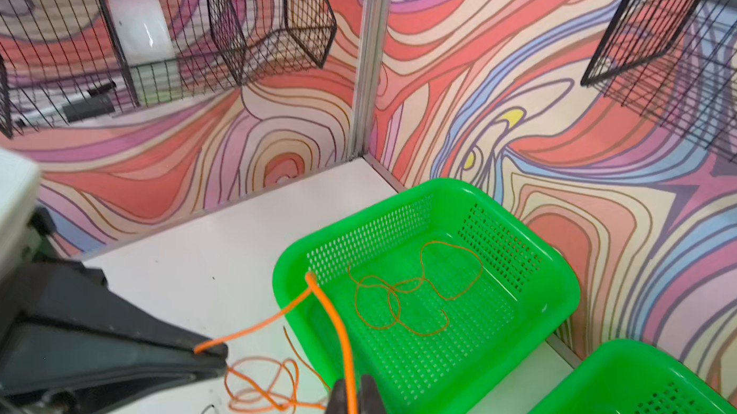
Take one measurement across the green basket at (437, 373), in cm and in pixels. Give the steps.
Actual size ≈ 26.6 cm
Edges: (362, 211), (502, 379)
Size in pixels = √((502 - 362)² + (379 - 211)²) = 219 px
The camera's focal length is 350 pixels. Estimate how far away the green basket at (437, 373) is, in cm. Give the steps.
Distance = focal length · actual size / size in pixels = 350 · 26.6 / 219 = 42.5 cm
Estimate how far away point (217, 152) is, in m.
0.65
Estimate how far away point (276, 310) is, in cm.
51.6
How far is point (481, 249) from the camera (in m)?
0.60
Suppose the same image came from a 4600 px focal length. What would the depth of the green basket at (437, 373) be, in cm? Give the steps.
Distance = focal length · actual size / size in pixels = 4600 · 26.6 / 219 = 558.7 cm
